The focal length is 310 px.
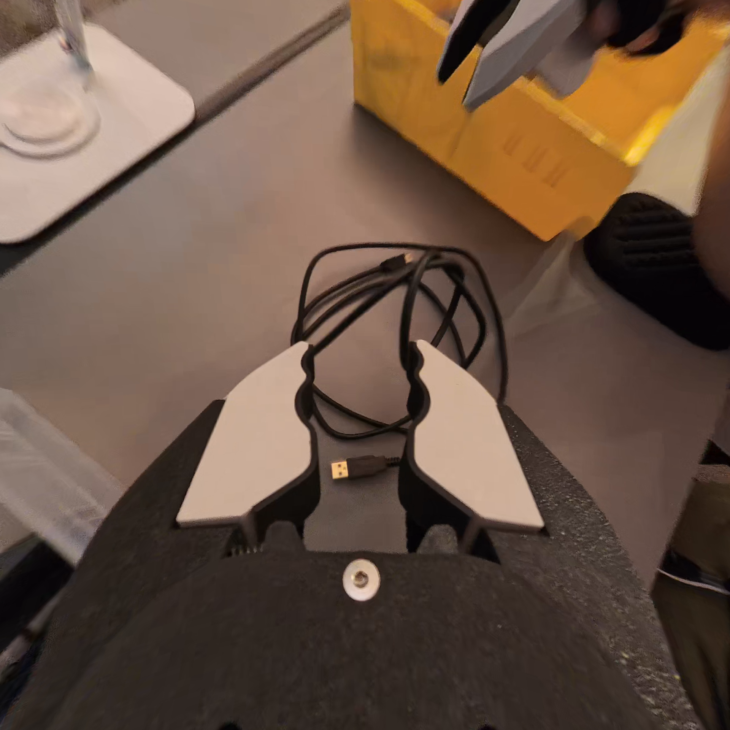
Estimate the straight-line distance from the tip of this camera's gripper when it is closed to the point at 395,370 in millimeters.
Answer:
132

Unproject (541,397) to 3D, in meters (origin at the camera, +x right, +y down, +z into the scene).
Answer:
(0.163, 0.030, 0.283)

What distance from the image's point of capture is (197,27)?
33.9 centimetres

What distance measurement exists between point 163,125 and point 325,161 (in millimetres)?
159

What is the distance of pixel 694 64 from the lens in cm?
29.4

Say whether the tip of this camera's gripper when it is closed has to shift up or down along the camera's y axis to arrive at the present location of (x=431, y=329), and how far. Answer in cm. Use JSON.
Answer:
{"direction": "up", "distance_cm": 2.4}

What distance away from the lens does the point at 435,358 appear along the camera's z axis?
0.377ft

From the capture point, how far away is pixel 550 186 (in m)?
0.27

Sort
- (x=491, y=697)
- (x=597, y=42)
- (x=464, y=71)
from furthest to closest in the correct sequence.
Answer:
(x=464, y=71) → (x=597, y=42) → (x=491, y=697)

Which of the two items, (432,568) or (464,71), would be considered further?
(464,71)

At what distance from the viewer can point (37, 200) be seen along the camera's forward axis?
0.27 m

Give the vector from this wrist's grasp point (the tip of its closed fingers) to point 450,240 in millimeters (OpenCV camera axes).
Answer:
(89, -119, 168)

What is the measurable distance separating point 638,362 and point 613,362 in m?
0.03

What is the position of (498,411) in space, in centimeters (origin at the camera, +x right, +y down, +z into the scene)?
(3.9, 1.4, 9.0)

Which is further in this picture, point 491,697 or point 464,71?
point 464,71

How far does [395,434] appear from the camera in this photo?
25.9 centimetres

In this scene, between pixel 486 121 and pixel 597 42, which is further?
pixel 486 121

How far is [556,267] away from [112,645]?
0.39 metres

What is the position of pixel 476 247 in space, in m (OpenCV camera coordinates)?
(0.114, -0.120, 0.314)

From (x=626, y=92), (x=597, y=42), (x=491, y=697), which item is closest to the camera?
(x=491, y=697)

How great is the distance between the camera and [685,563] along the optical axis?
30.1 centimetres

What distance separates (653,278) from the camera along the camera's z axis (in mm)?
305

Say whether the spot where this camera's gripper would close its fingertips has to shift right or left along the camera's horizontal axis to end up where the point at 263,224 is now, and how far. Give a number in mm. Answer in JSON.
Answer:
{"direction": "left", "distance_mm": 96}

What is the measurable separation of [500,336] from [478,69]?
0.629 ft

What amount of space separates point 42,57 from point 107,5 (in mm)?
107

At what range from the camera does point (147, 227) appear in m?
0.28

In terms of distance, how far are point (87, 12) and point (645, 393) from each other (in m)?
0.70
